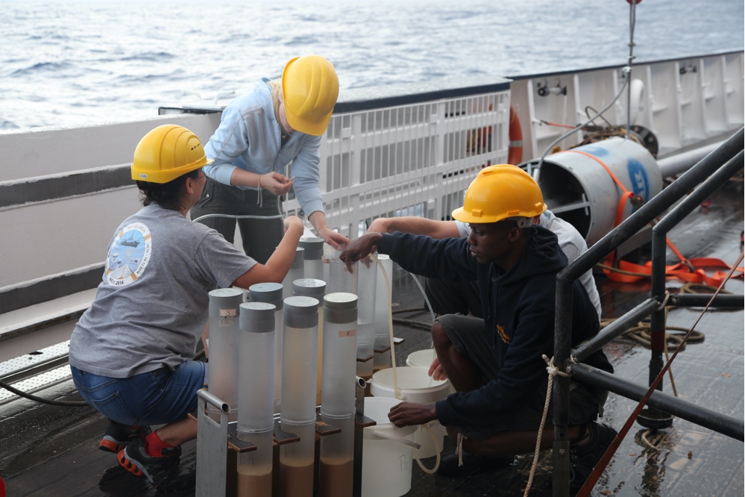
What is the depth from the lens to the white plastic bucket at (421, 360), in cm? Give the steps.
Edge pixels: (405, 362), (436, 357)
Physical size across the line of sight ~ 14.0 cm
Size in pixels = sqrt((436 - 405)**2 + (362 - 357)**2) = 31 px
Focal length ~ 780 px
Depth = focal length * physical size / size in pixels = 780 * 14.0 / 31 = 352.3 cm
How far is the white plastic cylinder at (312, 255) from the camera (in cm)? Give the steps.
Edge pixels: (311, 236), (311, 278)
Physical size across the line of sight ~ 16.9 cm
Size in pixels = 278 - 236 = 42 px
Depth = focal length * physical size / size in pixels = 780 * 16.9 / 42 = 313.9 cm
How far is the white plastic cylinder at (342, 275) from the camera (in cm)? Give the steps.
Edge pixels: (336, 256), (336, 292)
Physical size across the line of sight ~ 14.6 cm
Size in pixels = 292 - 256 = 36 px
Depth = focal length * physical size / size in pixels = 780 * 14.6 / 36 = 316.3 cm
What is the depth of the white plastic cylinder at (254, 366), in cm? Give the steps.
Edge pixels: (257, 302), (255, 432)
Physical size across the line of sight ~ 39.8 cm
Size in pixels = sqrt((257 - 255)**2 + (432 - 302)**2) = 130 px
Depth = focal length * physical size / size in pixels = 780 * 39.8 / 130 = 238.8 cm
